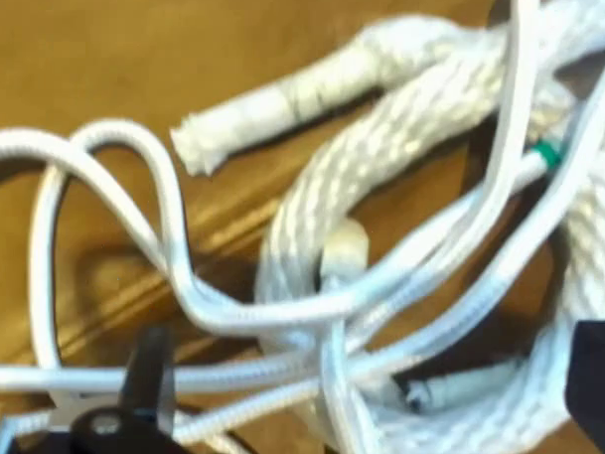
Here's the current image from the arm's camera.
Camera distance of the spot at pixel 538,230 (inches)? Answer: Approximately 7.7 inches
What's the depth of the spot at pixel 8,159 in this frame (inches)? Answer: Approximately 7.6 inches
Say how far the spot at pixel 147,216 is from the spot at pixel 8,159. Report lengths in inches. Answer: Approximately 1.6 inches
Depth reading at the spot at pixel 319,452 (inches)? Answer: Approximately 8.4 inches
